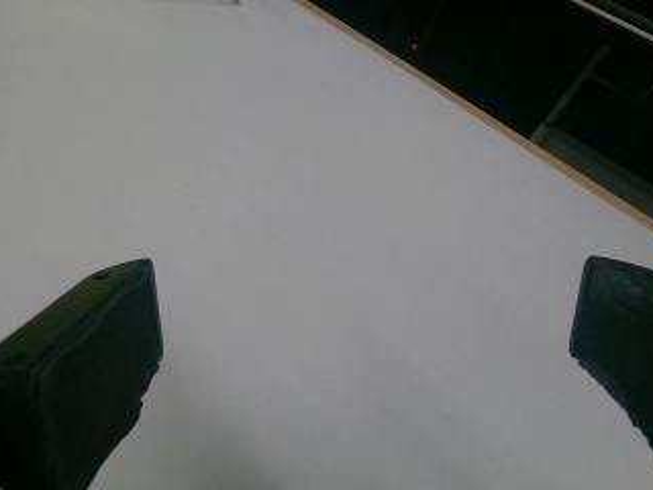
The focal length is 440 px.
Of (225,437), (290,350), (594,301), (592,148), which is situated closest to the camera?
(594,301)

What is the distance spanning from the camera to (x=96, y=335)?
0.067m

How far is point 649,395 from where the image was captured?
0.072 m

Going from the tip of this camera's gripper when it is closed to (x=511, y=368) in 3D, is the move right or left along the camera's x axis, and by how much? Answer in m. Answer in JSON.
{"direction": "right", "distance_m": 0.072}

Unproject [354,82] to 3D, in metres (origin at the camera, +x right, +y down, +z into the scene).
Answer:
(0.024, -0.138, 0.378)

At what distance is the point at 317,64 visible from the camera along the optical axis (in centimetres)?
37.9

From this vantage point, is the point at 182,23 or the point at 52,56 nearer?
the point at 52,56

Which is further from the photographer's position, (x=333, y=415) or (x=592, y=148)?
(x=592, y=148)

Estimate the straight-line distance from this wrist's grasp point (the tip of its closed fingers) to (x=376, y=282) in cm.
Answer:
9.2

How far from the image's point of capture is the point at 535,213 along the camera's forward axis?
0.316 meters

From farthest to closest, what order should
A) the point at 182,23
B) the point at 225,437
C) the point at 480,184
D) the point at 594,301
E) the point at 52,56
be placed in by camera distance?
1. the point at 182,23
2. the point at 480,184
3. the point at 52,56
4. the point at 225,437
5. the point at 594,301

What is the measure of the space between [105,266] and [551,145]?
173.4 cm

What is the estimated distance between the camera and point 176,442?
0.124 m

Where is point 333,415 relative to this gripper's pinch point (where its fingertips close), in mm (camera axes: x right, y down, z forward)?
(-7, 48, 35)

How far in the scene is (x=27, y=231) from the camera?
158 mm

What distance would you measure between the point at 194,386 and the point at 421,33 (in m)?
1.995

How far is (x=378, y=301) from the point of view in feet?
0.640

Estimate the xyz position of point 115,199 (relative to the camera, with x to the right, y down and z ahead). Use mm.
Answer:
(-88, -19, 185)

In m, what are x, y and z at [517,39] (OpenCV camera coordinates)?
(0.657, -0.706, 1.518)

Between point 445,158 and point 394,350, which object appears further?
point 445,158

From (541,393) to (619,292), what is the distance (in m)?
0.130

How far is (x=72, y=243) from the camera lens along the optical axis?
16.1 cm

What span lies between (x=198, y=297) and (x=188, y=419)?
0.047m

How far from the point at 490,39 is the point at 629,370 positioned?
177.9cm

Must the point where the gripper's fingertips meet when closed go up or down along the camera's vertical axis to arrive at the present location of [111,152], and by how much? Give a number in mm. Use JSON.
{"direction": "up", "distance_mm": 52}

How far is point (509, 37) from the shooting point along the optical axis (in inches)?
60.42

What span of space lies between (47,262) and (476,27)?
181.2 cm
